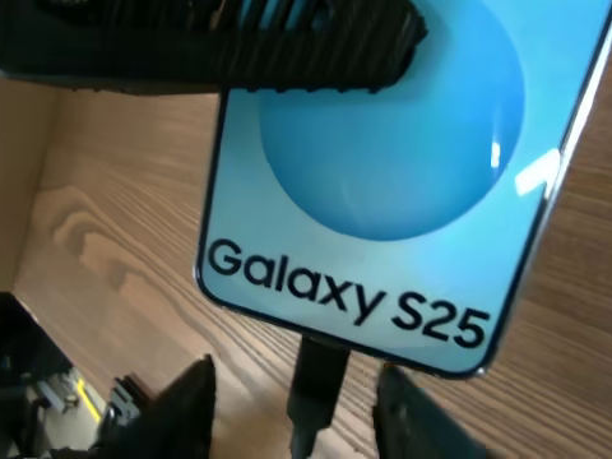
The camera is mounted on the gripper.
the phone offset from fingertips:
0.8 inches right; 1.9 inches up; 0.4 inches forward.
